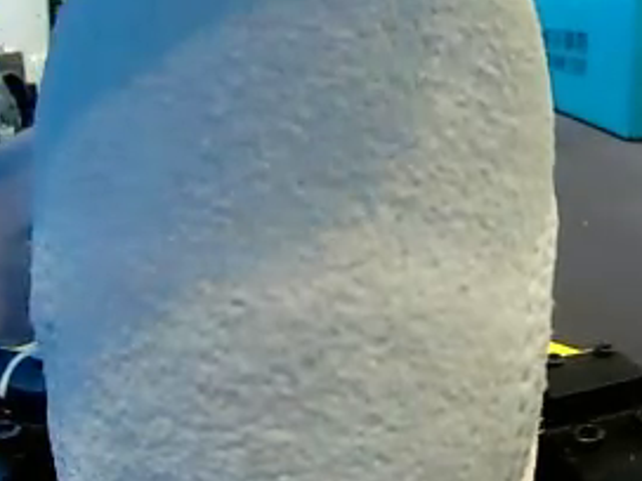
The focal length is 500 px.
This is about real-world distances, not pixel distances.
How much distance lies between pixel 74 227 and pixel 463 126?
44 mm

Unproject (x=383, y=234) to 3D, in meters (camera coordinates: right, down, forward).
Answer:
(0.006, 0.000, 0.048)

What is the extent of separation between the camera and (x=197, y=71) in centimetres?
4.7

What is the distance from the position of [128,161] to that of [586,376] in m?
0.080

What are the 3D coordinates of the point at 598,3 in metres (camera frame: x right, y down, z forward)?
(0.269, -0.210, 0.379)

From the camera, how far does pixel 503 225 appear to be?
5.2cm

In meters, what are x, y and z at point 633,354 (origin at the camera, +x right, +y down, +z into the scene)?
(0.109, 0.046, 0.148)

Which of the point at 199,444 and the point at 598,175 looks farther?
the point at 598,175

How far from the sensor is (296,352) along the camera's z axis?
46 millimetres

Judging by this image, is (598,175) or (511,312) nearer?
(511,312)

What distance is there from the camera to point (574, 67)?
1.458 ft

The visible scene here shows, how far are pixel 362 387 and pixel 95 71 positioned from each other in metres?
0.044

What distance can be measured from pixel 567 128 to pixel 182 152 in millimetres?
468

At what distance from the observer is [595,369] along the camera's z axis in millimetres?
80

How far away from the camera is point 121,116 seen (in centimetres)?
4.9

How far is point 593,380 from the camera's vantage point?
7.4 centimetres

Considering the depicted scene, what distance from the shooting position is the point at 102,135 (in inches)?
1.93

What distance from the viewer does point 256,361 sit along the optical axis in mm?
45

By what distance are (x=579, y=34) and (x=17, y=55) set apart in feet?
11.974

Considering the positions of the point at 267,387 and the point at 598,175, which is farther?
the point at 598,175

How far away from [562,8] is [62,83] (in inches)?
21.00
